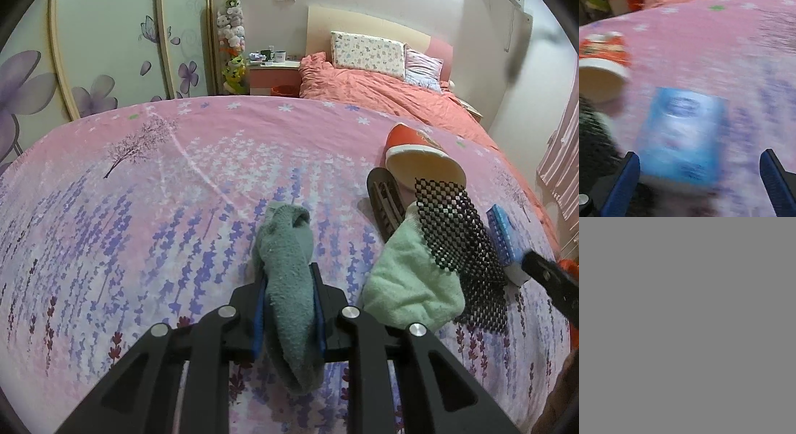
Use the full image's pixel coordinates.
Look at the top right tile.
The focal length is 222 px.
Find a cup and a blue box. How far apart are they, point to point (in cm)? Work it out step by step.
Cup: pixel (594, 69), depth: about 18.0 cm
Blue box: pixel (681, 134), depth: about 13.4 cm
Difference in the image plane: about 9.6 cm
Depth difference = 18.0 - 13.4 = 4.6 cm
Total distance = sqrt(difference in the image plane^2 + depth difference^2) = sqrt(9.6^2 + 4.6^2) = 10.6 cm
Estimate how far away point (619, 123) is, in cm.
18.6
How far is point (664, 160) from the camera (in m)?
0.123
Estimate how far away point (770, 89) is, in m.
0.191
